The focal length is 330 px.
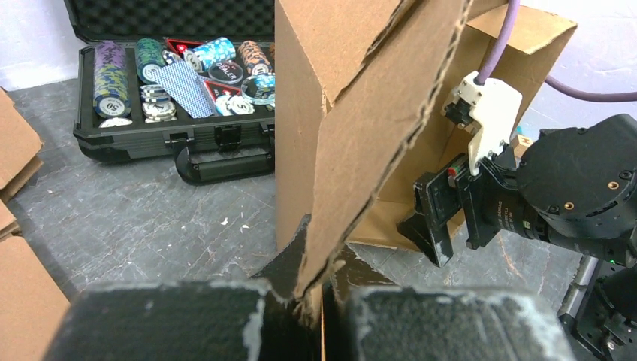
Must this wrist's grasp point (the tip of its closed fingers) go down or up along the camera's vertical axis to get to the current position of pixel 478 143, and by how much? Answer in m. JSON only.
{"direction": "up", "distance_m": 0.050}

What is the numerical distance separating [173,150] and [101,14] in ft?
0.824

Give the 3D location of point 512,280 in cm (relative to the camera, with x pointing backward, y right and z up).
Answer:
(-42.5, 24.9, -13.0)

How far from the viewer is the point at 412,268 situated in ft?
1.323

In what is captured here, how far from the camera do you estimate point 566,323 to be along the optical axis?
40.0 cm

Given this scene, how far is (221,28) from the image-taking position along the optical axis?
0.543 metres

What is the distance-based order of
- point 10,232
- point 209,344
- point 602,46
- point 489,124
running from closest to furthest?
1. point 209,344
2. point 489,124
3. point 10,232
4. point 602,46

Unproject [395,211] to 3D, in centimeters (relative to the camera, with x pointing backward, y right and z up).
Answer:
(-42.2, 9.3, -3.9)

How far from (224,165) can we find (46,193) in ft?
0.644

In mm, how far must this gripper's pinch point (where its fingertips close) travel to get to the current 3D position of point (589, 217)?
157

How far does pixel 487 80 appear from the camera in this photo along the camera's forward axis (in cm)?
25.0

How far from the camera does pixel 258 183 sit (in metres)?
0.438

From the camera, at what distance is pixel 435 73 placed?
0.201 ft

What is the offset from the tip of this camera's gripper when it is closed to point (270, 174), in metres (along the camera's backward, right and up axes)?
(-0.302, -0.072, 0.029)

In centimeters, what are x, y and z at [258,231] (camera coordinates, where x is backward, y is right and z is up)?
(-39.1, -7.8, -6.0)

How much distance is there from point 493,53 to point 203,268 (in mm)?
332

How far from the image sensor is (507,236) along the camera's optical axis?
18.64 inches

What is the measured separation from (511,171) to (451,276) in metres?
0.182

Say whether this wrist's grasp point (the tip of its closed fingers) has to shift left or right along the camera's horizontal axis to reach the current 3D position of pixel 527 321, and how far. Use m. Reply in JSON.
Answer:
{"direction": "right", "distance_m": 0.022}

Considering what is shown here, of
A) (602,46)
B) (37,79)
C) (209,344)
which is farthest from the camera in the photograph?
(602,46)

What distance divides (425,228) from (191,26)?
1.558 ft

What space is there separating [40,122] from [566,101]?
881 millimetres

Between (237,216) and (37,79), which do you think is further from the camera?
(37,79)

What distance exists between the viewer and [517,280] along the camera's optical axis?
0.425 metres

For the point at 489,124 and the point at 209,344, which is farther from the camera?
the point at 489,124

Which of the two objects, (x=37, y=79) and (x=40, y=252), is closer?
(x=40, y=252)

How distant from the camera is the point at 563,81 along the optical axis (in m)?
0.625
